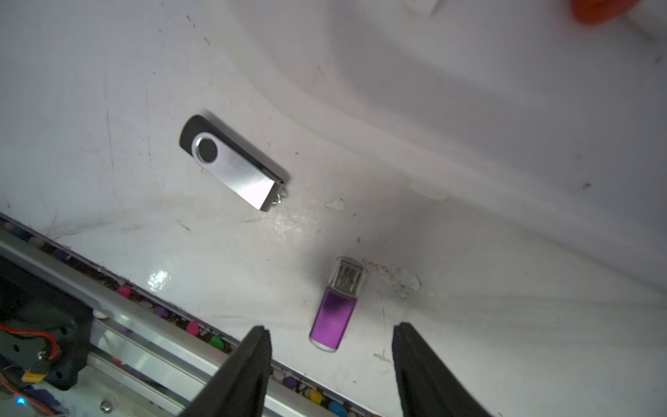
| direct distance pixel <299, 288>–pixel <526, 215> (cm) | 11.5 |
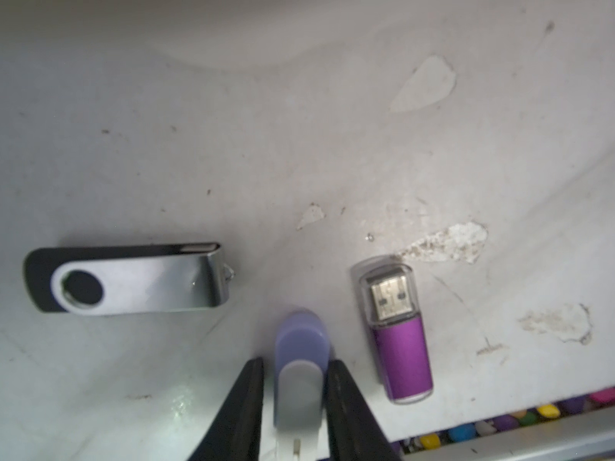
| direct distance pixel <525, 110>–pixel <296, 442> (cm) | 12.0 |
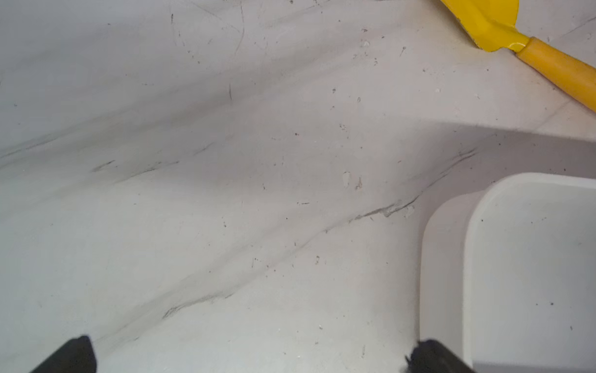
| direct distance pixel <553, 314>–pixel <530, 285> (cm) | 2.7 |
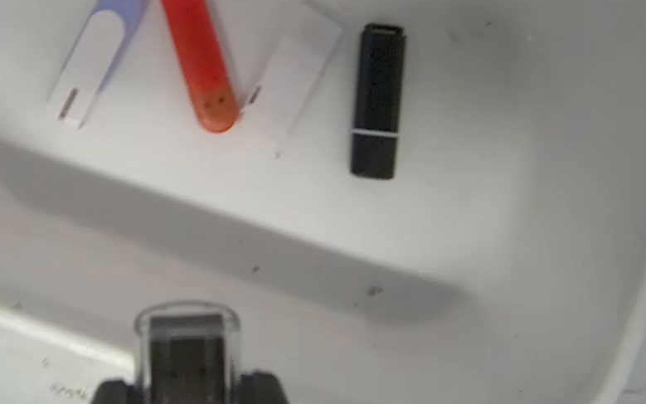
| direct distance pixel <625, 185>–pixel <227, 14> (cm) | 14.7 |
